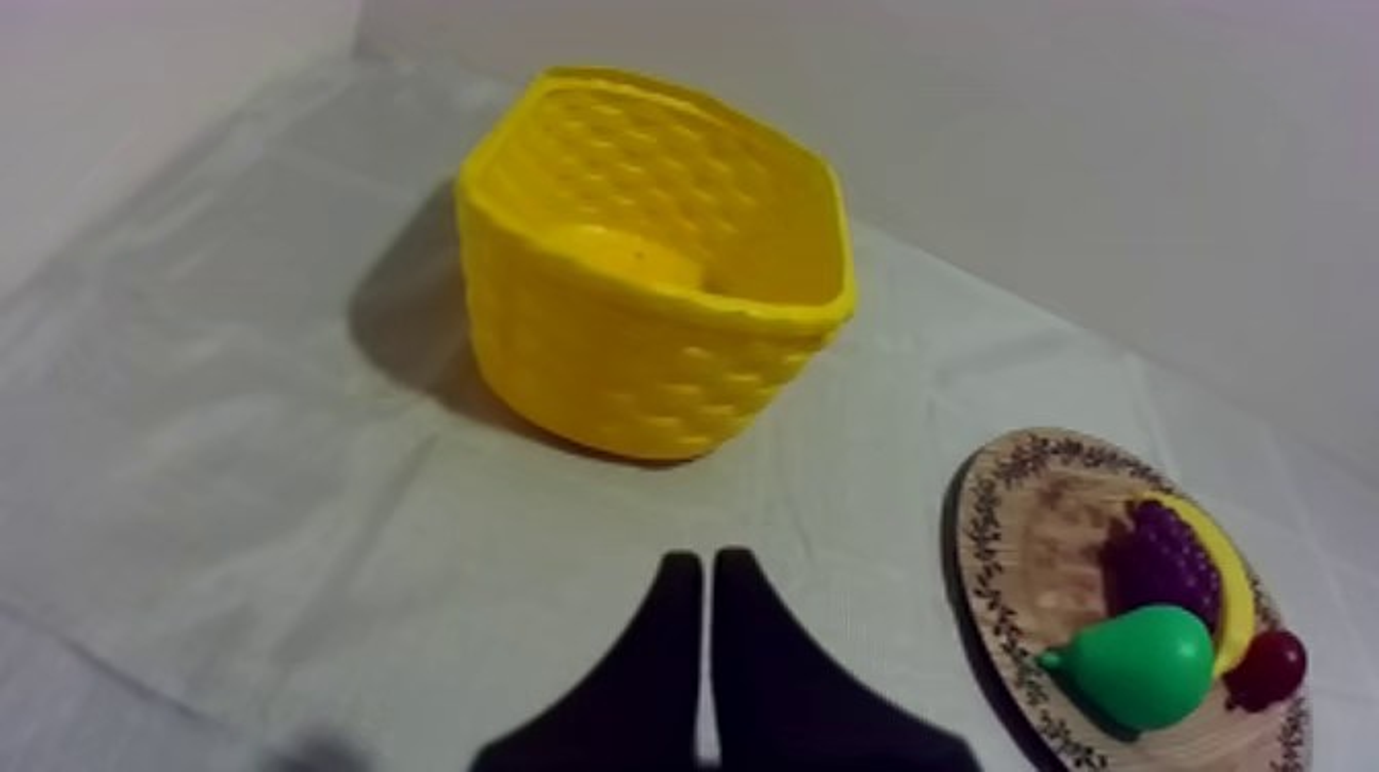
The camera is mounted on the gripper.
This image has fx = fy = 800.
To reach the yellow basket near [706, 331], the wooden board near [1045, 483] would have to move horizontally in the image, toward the left.
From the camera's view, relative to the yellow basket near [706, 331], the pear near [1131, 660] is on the right.
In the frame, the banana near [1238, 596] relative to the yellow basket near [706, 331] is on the right.
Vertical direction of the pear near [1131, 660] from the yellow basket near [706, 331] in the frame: down
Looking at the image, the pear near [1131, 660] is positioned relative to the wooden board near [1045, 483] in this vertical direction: down.
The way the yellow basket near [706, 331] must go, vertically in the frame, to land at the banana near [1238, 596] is down.
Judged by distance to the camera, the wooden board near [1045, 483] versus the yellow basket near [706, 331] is farther.
